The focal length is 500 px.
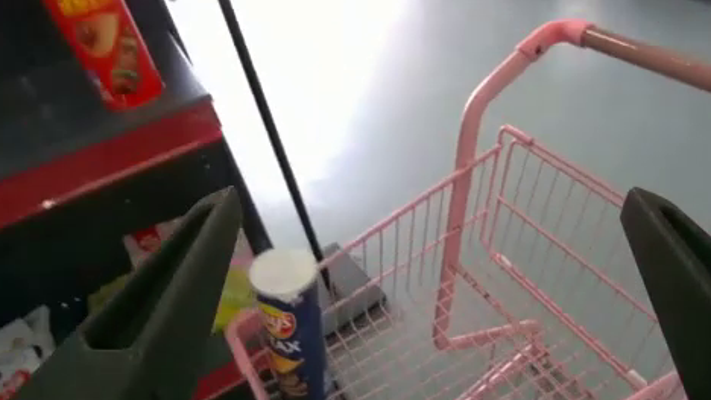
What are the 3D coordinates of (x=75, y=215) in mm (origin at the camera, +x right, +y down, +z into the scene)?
(-469, 27, 888)

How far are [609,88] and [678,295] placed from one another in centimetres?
242.3

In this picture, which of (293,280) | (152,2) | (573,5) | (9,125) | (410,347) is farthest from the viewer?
(573,5)

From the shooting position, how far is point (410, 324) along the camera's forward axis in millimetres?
1392

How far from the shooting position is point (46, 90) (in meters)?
0.679

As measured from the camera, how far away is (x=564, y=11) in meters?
2.803

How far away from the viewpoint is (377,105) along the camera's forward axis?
238.7cm

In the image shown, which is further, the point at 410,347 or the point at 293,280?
the point at 410,347

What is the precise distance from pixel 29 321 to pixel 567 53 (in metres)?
2.401

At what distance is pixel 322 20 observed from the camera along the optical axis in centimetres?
307.0

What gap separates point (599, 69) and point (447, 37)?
2.729 feet

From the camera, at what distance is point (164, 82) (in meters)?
0.604

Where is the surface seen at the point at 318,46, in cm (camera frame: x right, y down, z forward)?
(-19.1, -84.7, 285.7)

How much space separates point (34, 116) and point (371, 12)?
2.710 meters

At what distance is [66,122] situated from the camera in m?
0.580

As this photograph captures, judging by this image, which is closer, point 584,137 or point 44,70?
point 44,70

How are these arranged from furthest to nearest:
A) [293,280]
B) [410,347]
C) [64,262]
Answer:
[410,347], [64,262], [293,280]

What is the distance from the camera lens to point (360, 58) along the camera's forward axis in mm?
2717

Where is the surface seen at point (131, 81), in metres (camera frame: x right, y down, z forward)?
(-0.233, -0.124, 0.554)

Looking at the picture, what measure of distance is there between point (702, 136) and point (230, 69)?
2162mm

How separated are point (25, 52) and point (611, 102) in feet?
6.919

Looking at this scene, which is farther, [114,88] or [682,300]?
[114,88]

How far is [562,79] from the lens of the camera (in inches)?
90.67
